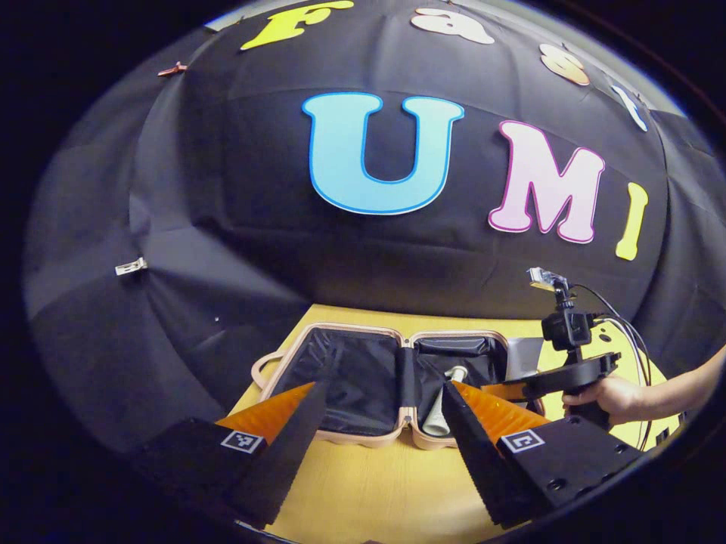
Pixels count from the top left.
Give the depth of the spot at 451,400 relative to the camera. Round it.
Answer: 5 inches
Give the depth of the spot at 426,182 relative to the camera.
Options: 5 inches | 34 inches | 17 inches | 9 inches
Answer: 17 inches
Give the depth of the spot at 233,434 relative to the camera.
Options: 6 inches | 3 inches
Answer: 3 inches
Give the depth of the spot at 528,323 relative to the camera.
Options: 25 inches | 51 inches | 6 inches | 12 inches
Answer: 25 inches
Give the depth of the spot at 438,187 relative to the camera.
Options: 9 inches | 18 inches
Answer: 18 inches
Give the depth of the spot at 517,197 relative to the camera.
Options: 35 inches | 72 inches | 17 inches | 8 inches
Answer: 17 inches
How far away does the spot at 197,237 sit from the point where this was shot?
Options: 45 inches | 21 inches | 96 inches | 10 inches
Answer: 21 inches
